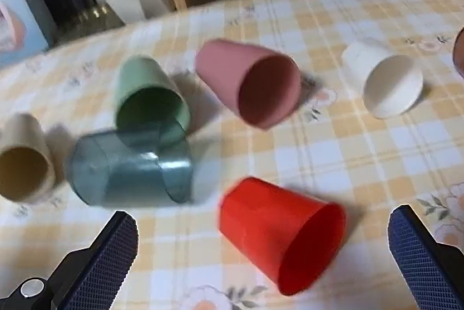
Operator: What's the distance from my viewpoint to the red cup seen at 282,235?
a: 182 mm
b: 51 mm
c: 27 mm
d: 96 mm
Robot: a
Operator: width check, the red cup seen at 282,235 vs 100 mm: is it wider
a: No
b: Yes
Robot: a
